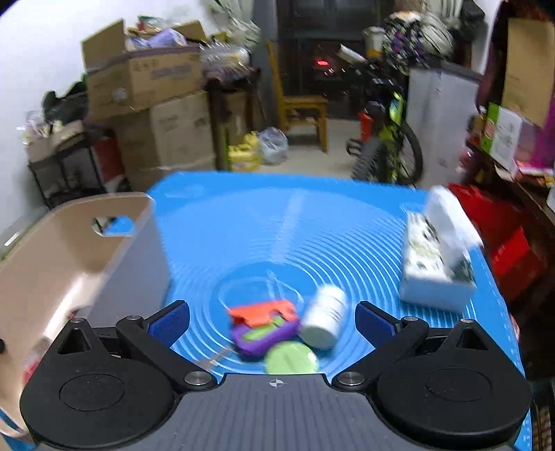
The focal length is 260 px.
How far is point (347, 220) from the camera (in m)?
0.421
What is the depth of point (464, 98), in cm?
90.2
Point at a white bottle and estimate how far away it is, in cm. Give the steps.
Location: (324, 317)
Endpoints: (308, 308), (341, 326)
Apparent span = sqrt((341 - 308)^2 + (326 - 308)^2) = 38 px
Real span: about 3.6 cm
Distance = focal length * real span / apparent span = 260 * 3.6 / 38 = 24.6 cm
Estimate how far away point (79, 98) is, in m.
0.755
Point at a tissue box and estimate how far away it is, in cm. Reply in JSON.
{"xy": [437, 256], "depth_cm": 25.8}
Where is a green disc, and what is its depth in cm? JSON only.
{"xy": [291, 359], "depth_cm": 22.0}
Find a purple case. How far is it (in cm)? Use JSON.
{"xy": [263, 336], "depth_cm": 23.9}
